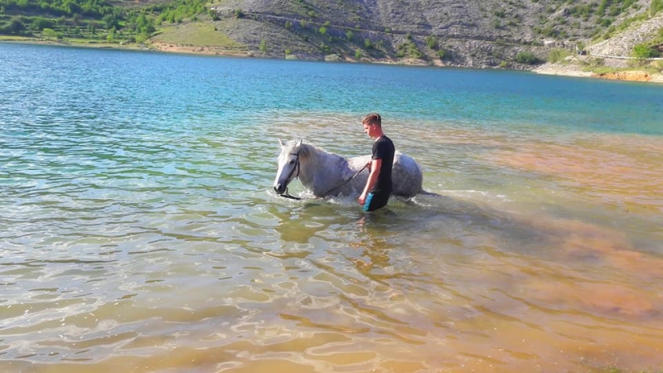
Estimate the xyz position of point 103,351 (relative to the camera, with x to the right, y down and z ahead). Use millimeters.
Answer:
(-2674, 1927, 5805)

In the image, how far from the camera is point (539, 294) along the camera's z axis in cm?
791

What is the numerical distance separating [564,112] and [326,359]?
149 ft

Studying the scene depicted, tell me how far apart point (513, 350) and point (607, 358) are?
113cm

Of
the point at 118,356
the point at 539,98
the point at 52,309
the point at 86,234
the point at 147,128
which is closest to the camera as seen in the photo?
the point at 118,356

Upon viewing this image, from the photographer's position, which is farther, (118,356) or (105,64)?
(105,64)

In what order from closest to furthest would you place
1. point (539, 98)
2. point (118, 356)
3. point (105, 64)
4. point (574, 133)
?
point (118, 356), point (574, 133), point (539, 98), point (105, 64)

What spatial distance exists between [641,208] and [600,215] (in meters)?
1.68

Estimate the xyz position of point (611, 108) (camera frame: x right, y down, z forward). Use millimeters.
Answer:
(28092, -7783, 49781)

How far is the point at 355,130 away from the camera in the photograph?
26.4 m

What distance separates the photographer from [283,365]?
225 inches

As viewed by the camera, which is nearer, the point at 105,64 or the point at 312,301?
the point at 312,301

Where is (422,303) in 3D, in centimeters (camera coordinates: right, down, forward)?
(136, 175, 741)

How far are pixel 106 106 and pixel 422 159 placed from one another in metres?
19.8

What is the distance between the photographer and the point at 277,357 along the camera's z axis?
5871 millimetres

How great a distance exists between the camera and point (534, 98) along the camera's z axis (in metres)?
61.8

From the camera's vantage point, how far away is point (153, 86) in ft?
147

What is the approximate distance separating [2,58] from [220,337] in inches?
3093

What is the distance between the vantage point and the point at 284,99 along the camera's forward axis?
42.8 m

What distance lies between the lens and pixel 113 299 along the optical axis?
7.09m

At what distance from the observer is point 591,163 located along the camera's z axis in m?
20.4

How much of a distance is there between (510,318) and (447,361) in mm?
1648

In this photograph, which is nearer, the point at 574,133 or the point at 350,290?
the point at 350,290
